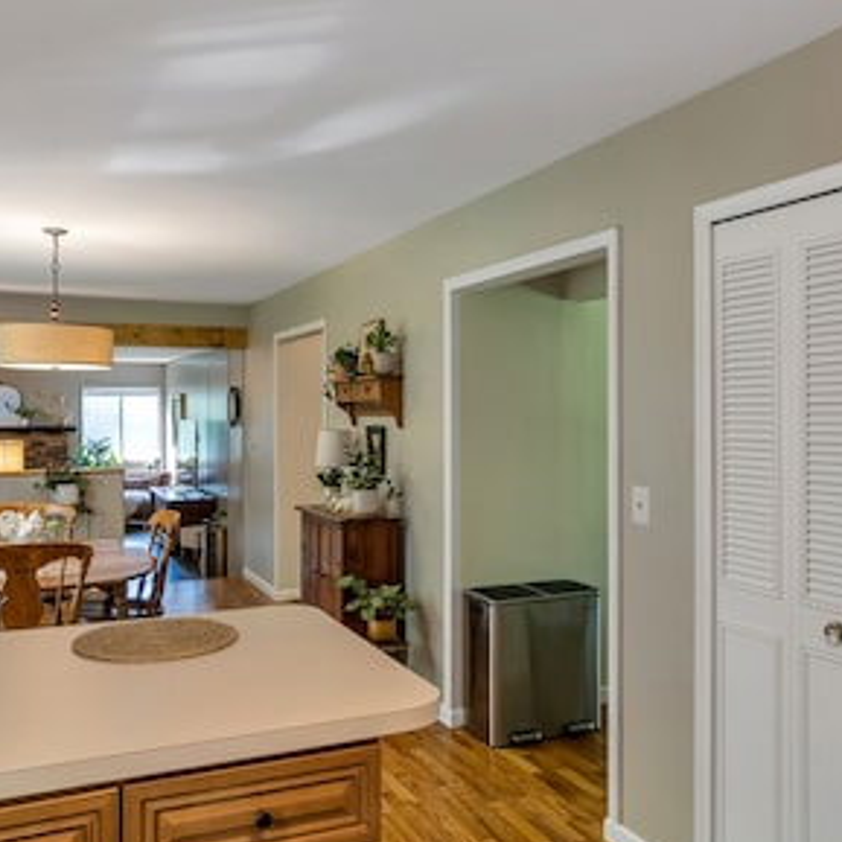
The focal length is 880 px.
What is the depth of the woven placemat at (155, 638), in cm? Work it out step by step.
Edge pixels: (71, 646), (238, 636)
Real size ~ 37.4 cm
Apparent size = sqrt((238 - 71)**2 + (646 - 636)**2) = 167 px
Distance from the camera = focal length * real size / apparent size = 880 * 37.4 / 167 = 197.1 cm
